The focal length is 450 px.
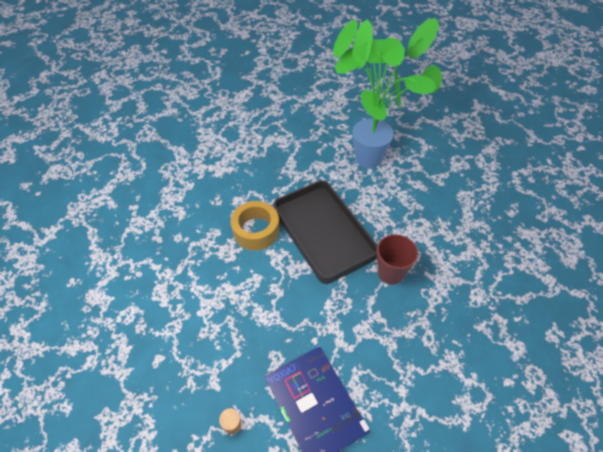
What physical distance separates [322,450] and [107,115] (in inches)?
42.70

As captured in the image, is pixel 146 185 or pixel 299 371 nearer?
pixel 299 371

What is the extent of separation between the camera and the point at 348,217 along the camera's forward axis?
108.6 cm

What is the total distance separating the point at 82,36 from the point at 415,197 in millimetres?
1285

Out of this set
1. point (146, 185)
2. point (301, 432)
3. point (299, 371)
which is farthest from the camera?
point (146, 185)

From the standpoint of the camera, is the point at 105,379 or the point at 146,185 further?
the point at 146,185

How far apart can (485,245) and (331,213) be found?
37.0cm

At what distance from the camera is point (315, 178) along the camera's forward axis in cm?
116.8

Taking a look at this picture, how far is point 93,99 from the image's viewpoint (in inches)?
53.54

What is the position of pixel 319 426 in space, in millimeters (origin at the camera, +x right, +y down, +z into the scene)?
(33, 361, 805)

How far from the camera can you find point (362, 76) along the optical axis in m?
1.42

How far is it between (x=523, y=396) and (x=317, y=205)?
1.953ft

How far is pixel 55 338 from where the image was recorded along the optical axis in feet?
3.00

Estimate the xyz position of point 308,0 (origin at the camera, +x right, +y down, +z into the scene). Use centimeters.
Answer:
(2.7, -85.8, 169.5)

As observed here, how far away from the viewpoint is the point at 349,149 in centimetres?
123.0

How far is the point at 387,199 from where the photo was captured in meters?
1.13

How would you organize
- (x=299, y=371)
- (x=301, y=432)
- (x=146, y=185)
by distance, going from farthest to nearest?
(x=146, y=185) → (x=299, y=371) → (x=301, y=432)

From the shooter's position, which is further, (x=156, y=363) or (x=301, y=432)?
(x=156, y=363)

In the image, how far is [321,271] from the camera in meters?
1.00

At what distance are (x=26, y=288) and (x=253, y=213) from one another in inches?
20.73

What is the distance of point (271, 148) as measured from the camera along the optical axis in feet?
4.05

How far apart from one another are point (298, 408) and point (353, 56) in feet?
2.44

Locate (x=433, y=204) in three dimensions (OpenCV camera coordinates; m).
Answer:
(0.331, -0.053, 1.115)
